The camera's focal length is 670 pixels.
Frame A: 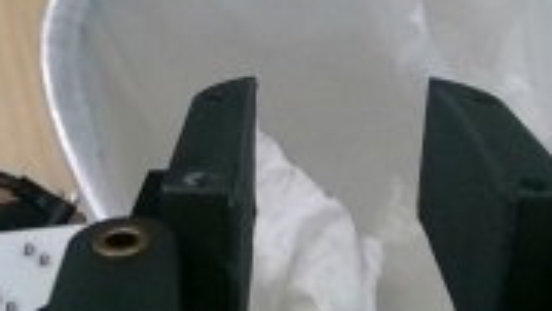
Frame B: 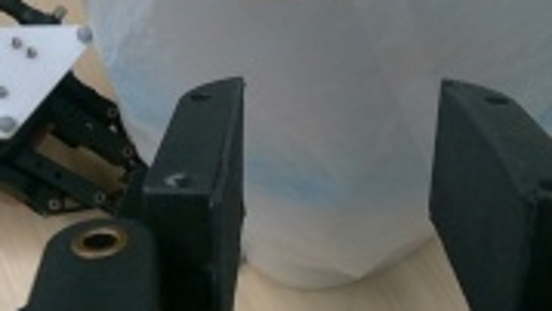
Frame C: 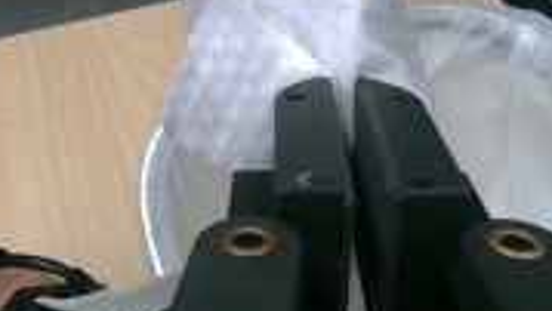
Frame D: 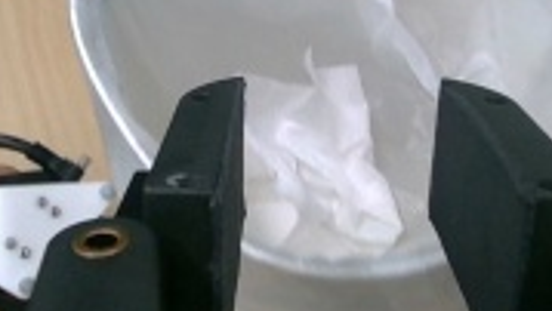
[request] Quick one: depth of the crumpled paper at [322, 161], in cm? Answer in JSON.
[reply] {"estimate_cm": 31.1}
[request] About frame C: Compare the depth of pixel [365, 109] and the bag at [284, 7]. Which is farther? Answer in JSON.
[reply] {"estimate": "bag at [284, 7]"}
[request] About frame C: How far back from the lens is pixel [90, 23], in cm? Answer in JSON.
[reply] {"estimate_cm": 61.9}
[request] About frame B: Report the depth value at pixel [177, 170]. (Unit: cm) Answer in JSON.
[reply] {"estimate_cm": 7.8}
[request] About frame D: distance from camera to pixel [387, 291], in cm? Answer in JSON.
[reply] {"estimate_cm": 17.4}
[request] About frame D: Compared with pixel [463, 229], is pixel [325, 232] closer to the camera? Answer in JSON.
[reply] {"estimate": false}
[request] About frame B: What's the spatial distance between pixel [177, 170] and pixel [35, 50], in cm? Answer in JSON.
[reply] {"estimate_cm": 22.2}
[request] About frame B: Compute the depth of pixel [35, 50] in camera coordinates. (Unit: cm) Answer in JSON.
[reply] {"estimate_cm": 27.6}
